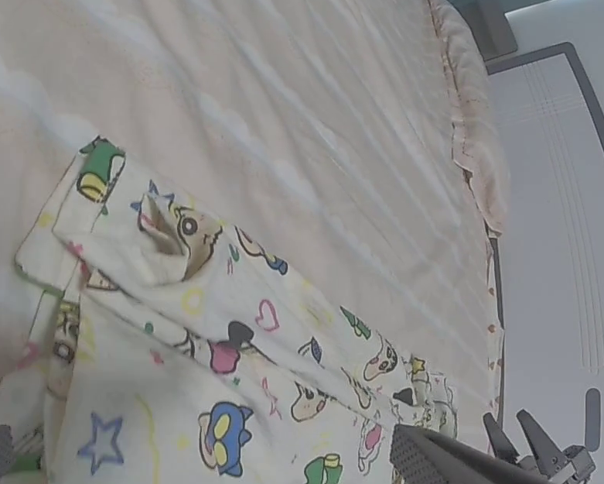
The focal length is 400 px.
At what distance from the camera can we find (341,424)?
0.936 ft

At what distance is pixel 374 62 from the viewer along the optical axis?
0.543 m

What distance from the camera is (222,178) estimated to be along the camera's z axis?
0.233 metres

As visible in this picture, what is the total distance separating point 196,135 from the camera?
220 millimetres

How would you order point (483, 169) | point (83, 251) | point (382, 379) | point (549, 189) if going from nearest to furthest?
point (83, 251)
point (382, 379)
point (483, 169)
point (549, 189)

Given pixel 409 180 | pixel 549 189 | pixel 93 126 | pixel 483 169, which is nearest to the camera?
pixel 93 126

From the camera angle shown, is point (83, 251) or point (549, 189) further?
point (549, 189)

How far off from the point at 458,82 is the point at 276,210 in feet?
3.245

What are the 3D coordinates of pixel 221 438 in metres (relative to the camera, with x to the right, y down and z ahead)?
(-0.038, 0.102, 0.193)

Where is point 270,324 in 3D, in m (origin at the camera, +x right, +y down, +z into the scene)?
(-0.018, 0.048, 0.233)

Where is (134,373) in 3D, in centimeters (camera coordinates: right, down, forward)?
(-6.3, 5.2, 14.2)

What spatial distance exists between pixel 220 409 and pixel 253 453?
4.4cm

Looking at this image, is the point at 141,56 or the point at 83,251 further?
the point at 141,56

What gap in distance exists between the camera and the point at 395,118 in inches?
22.46

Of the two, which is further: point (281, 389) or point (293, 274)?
point (293, 274)

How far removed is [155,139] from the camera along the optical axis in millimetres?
192

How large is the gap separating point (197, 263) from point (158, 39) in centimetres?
13.4

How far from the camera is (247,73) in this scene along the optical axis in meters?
0.274

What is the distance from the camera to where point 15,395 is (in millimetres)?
101

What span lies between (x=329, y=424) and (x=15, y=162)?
0.254 metres

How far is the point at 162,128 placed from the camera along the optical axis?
196 mm

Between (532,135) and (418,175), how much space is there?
95.0cm

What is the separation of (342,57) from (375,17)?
0.260 meters
